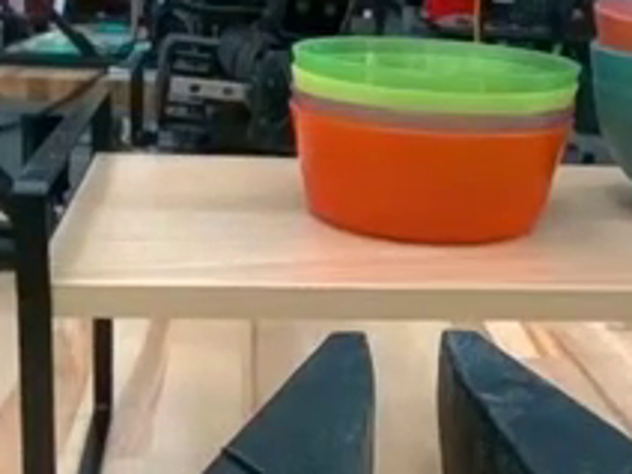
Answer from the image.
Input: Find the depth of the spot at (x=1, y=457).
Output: roughly 49.2 cm
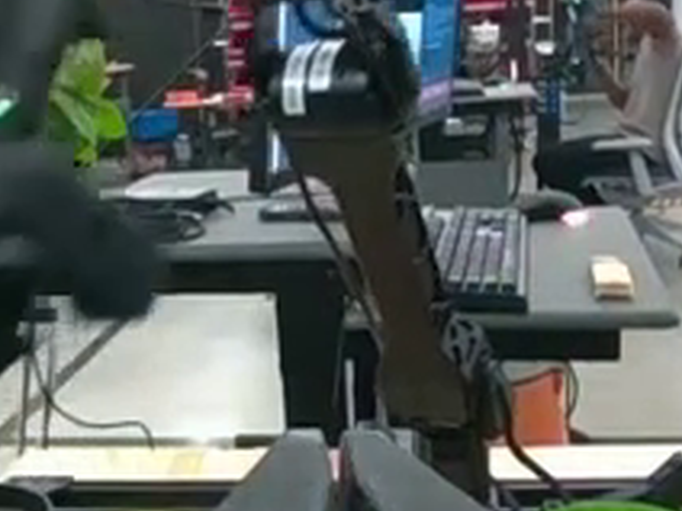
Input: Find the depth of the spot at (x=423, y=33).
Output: roughly 141.0 cm
